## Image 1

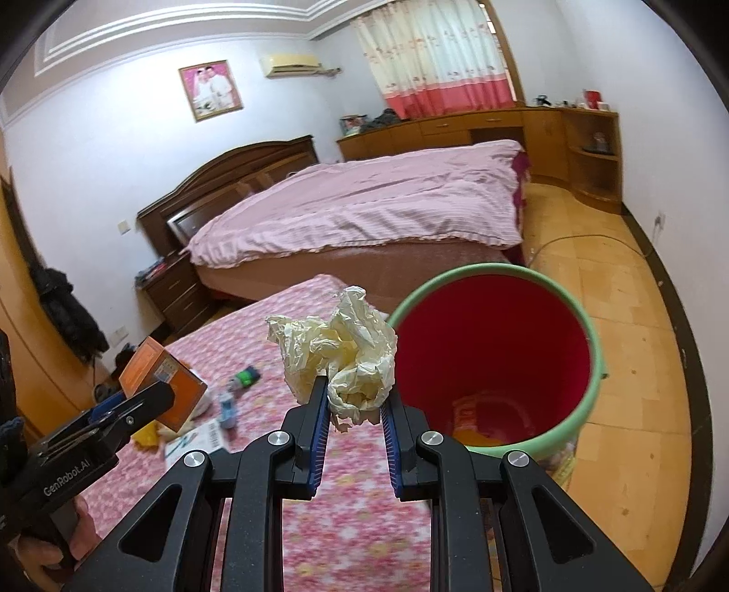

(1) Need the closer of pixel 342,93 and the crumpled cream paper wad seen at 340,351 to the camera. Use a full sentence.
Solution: Of pixel 342,93 and the crumpled cream paper wad seen at 340,351, the one in front from the camera's view is the crumpled cream paper wad seen at 340,351.
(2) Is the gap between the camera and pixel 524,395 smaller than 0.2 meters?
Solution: no
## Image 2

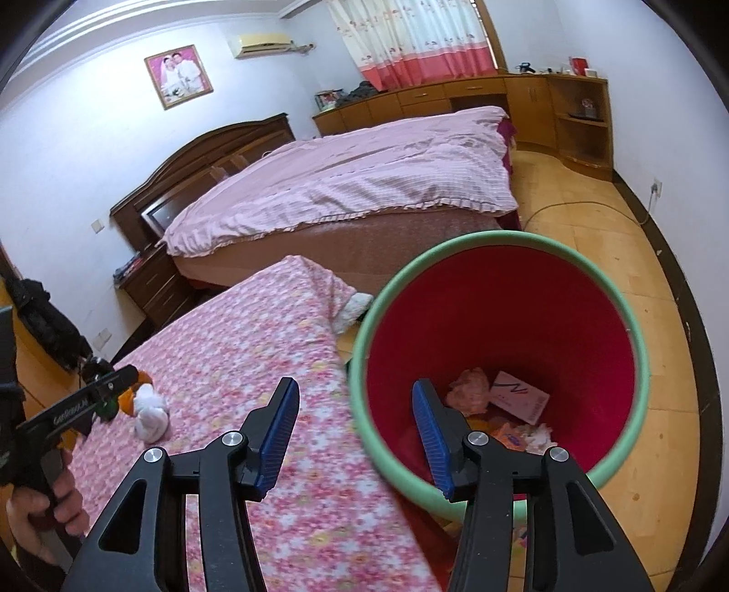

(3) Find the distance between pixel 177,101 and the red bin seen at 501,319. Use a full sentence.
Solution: distance from pixel 177,101 to the red bin seen at 501,319 is roughly 2.80 meters
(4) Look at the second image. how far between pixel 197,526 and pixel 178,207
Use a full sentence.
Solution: Between pixel 197,526 and pixel 178,207, the distance is 2.25 meters.
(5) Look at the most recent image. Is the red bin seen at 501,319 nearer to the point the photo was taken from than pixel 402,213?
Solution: yes
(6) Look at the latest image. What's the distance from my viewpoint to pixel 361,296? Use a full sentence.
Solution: Pixel 361,296 lies at roughly 0.51 meters from the camera.
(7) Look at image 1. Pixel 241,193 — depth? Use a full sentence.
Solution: From where the picture was taken, pixel 241,193 is about 2.18 meters away.
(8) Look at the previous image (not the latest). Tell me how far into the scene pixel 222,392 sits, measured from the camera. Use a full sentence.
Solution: Pixel 222,392 is at a depth of 0.34 meters.
